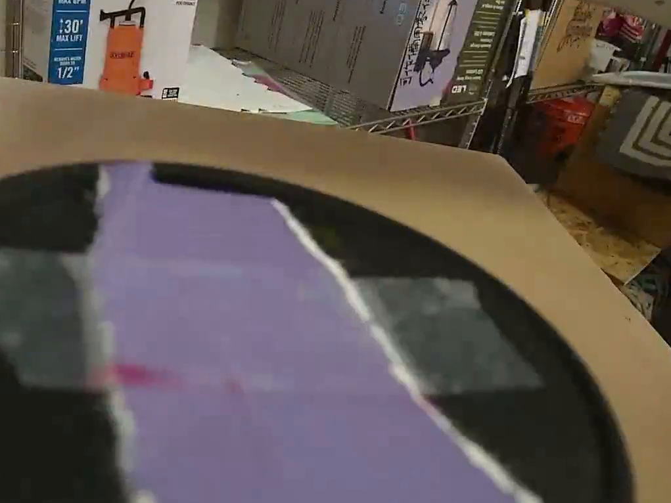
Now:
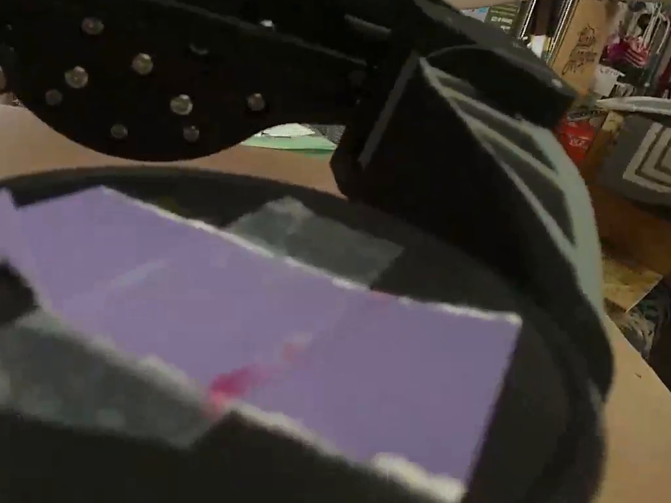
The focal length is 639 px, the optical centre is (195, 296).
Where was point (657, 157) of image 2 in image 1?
[654, 131]
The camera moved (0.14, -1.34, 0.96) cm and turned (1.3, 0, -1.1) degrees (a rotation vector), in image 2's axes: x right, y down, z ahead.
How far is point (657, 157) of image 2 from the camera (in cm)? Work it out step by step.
In image 1: (654, 131)
Lens distortion: too large to triangulate
Depth by eye ≈ 165.4 cm
